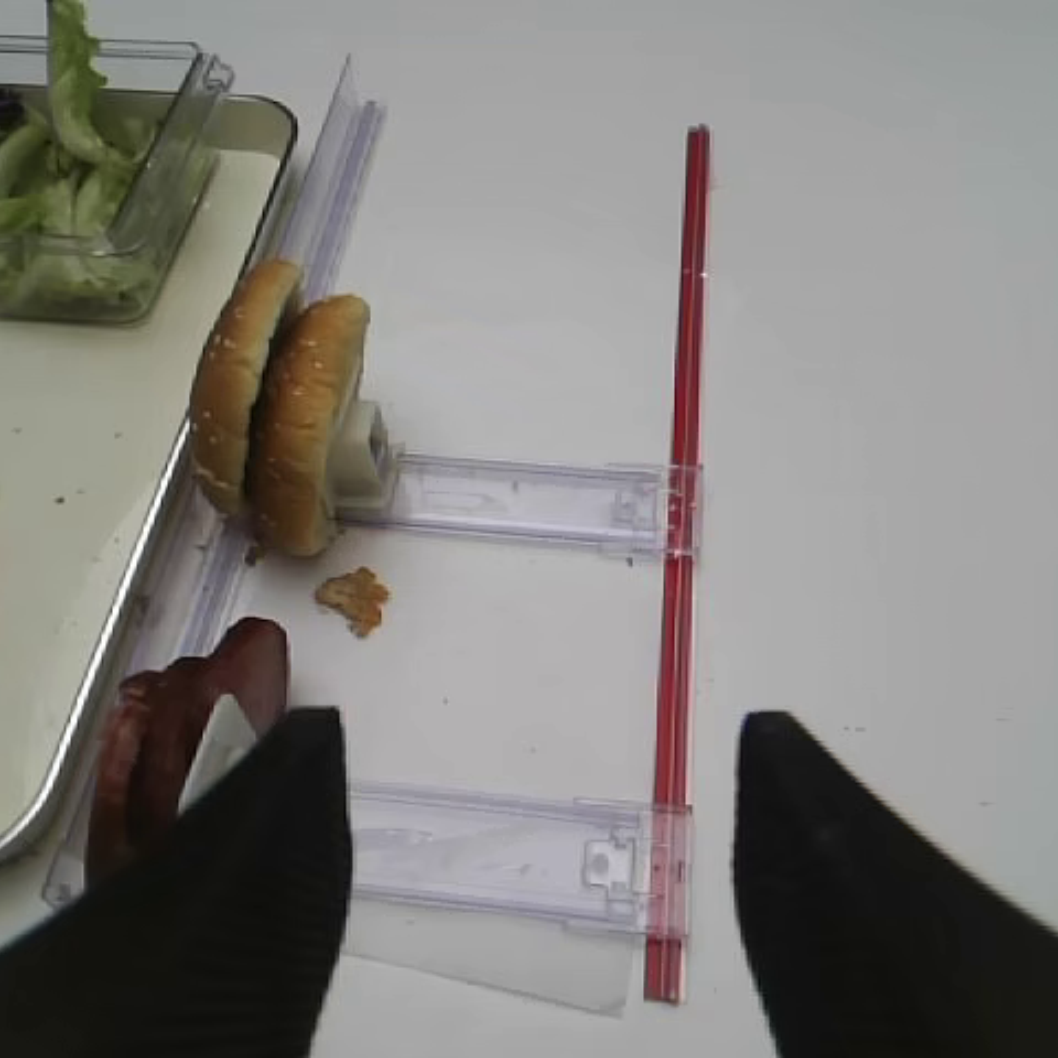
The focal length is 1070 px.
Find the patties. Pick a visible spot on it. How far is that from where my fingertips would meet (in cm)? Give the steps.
Where the fingertips would meet: pixel (542, 793), depth ≈ 11.9 cm
Patties: pixel (166, 739), depth ≈ 29.2 cm
Forward = object depth − fingertip depth = 29.2 − 11.9 = 17.3 cm
Right of the fingertips ≈ -10.2 cm
Down from the fingertips ≈ 3.3 cm
Total distance = √(forward² + right² + down²) = √(17.3² + (-10.2)² + 3.3²) = 20.4 cm
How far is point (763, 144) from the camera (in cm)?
52.2
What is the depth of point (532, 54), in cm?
56.8
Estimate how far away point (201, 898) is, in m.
0.08
